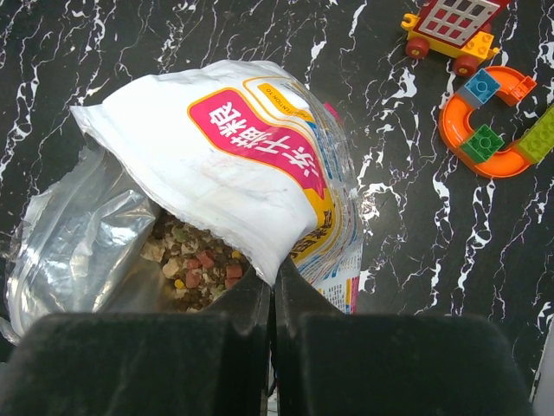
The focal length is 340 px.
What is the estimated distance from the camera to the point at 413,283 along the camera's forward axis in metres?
0.421

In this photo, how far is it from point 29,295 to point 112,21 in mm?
396

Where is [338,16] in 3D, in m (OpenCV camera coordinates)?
(0.081, -0.256, 0.442)

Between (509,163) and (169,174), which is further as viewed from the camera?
(509,163)

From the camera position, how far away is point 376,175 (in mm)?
429

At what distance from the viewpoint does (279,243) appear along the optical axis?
0.403 feet

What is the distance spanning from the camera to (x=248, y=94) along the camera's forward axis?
0.185 m

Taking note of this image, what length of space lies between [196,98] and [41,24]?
1.417ft

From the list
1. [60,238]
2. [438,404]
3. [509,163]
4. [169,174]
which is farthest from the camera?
[509,163]

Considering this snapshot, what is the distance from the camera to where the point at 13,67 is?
1.460 feet

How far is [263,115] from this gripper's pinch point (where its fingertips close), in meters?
0.074

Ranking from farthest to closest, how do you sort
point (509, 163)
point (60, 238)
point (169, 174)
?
point (509, 163)
point (60, 238)
point (169, 174)

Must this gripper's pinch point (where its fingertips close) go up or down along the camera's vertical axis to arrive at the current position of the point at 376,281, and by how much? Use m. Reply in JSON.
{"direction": "down", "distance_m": 0.067}

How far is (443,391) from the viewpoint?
0.095ft

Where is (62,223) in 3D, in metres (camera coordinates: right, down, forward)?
(-0.134, 0.007, 0.210)

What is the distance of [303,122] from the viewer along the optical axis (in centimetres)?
17.9

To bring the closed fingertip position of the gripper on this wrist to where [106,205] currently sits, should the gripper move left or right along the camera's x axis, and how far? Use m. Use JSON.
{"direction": "left", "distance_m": 0.105}

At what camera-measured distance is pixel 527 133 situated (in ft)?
1.327

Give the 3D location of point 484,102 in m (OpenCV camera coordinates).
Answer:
(0.242, -0.127, 0.394)

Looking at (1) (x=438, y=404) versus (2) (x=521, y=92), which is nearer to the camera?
(1) (x=438, y=404)

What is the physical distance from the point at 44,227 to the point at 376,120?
37.3 centimetres

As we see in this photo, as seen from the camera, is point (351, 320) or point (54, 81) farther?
point (54, 81)

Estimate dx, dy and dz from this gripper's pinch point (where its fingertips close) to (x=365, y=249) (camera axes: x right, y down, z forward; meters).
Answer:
(0.112, 0.027, 0.275)

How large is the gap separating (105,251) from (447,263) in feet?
1.264

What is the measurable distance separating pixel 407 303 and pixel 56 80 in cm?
53.7

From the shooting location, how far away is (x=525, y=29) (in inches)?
17.18

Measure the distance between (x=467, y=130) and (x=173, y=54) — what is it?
38.8cm
